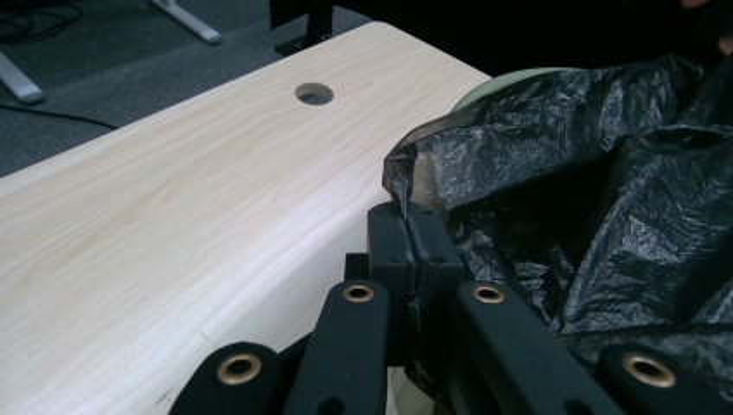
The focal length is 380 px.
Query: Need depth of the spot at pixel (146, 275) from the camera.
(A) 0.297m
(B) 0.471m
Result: (A) 0.297m
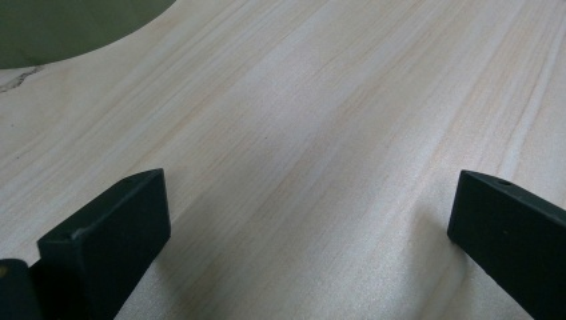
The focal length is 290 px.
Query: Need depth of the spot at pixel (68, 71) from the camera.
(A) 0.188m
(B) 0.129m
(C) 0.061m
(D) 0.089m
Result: (B) 0.129m
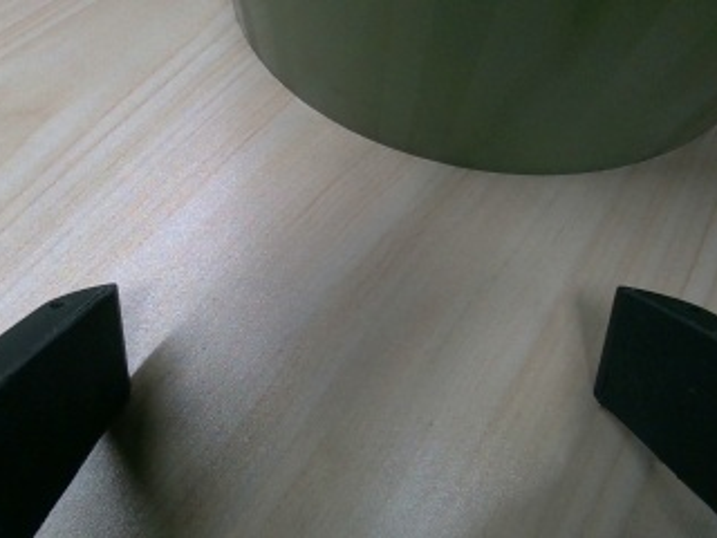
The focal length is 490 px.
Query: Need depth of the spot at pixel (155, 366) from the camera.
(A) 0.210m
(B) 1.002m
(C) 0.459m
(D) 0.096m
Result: (D) 0.096m
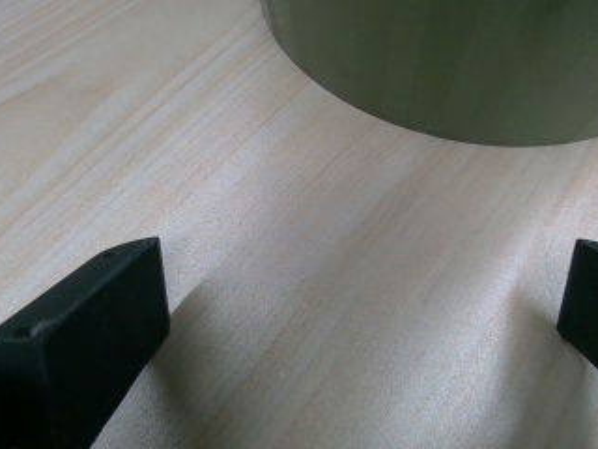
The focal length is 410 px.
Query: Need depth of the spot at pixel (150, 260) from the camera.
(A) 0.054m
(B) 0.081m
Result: (B) 0.081m
